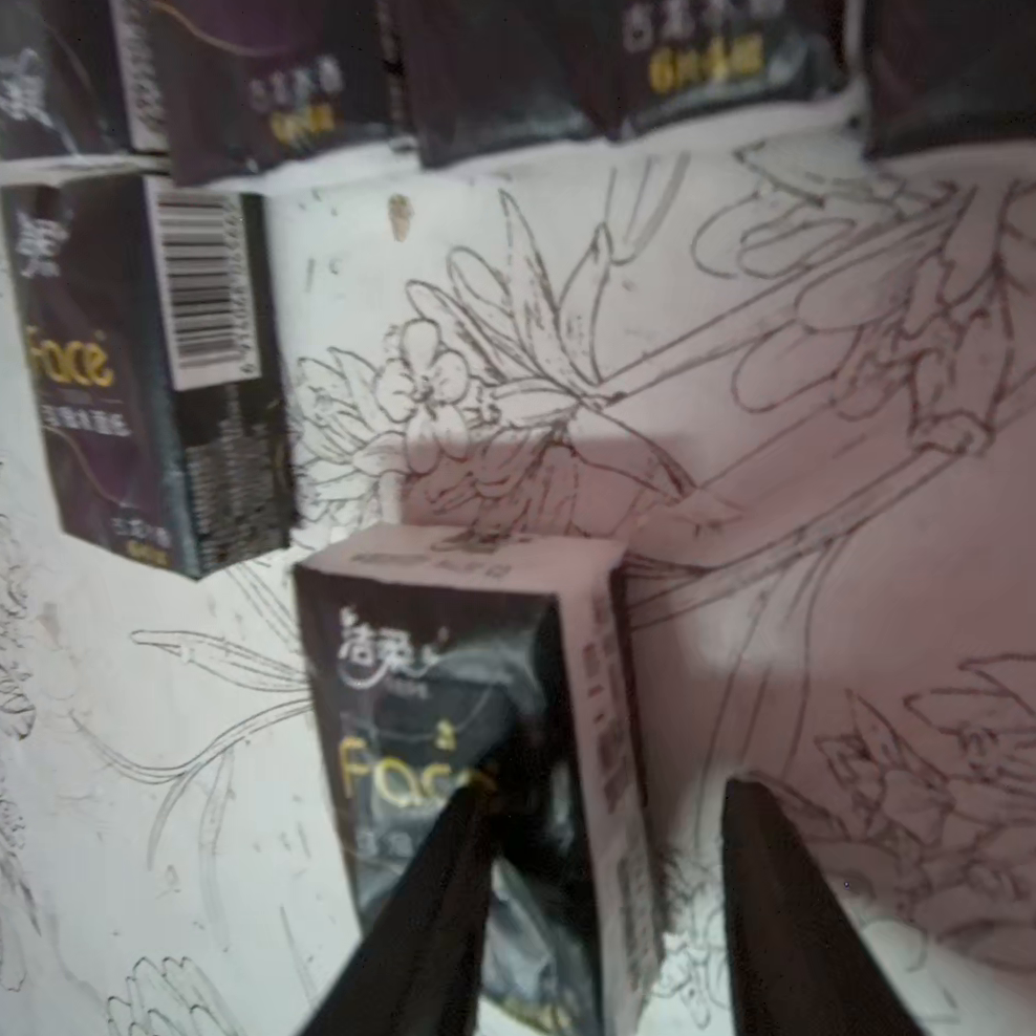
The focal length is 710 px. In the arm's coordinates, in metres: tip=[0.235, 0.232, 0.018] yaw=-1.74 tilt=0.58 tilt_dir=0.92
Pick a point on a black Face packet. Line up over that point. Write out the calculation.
Black Face packet: pixel (460, 635)
Going straight down, the gripper lands at: (612, 827)
Gap right in the image ≈ -0.017 m
Gap up in the image ≈ 0.027 m
Image right, in the arm's axes = (cos(yaw), sin(yaw)) = (cos(-1.74), sin(-1.74)) = (-0.168, -0.986)
Image up, in the arm's axes = (-sin(yaw), cos(yaw)) = (0.986, -0.168)
Move = gap right · image right + gap up · image up = -0.017 · (-0.168, -0.986) + 0.027 · (0.986, -0.168) = (0.029, 0.012) m
Target = tip + move = (0.235, 0.232) + (0.029, 0.012) = (0.264, 0.244) m
Distance to move = √(0.029² + 0.012²) = 0.031 m
Already lined up (within 0.02 m)? 0.031 ≥ 0.02, so no
